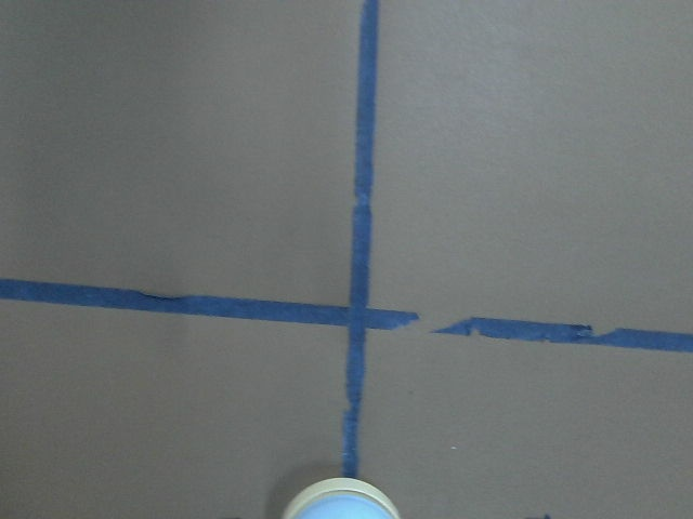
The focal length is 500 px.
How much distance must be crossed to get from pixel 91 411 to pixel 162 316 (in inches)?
2.28

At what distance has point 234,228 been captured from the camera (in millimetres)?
262

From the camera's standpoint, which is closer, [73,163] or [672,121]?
[73,163]

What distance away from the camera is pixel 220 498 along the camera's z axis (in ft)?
0.822

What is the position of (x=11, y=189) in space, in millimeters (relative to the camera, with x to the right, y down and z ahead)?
(-171, -37, 256)

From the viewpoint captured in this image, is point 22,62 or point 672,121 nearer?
point 22,62

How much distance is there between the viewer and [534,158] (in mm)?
275

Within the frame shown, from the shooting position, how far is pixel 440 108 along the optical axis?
27.4cm

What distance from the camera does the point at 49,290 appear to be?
0.253 meters

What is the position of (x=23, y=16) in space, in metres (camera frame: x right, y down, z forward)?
(-0.170, -0.130, 0.263)

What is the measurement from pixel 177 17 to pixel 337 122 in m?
0.102

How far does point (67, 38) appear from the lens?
10.38 inches

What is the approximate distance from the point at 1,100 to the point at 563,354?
12.69 inches

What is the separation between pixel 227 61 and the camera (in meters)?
0.268

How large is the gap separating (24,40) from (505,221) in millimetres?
271

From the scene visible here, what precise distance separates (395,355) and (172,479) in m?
0.127

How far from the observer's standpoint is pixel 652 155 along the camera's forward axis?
280mm

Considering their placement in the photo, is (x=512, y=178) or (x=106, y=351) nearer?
(x=106, y=351)

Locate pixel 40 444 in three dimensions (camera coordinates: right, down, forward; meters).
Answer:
(-0.151, 0.090, 0.247)

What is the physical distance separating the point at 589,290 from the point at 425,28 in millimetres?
169

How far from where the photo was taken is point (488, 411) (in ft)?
0.861
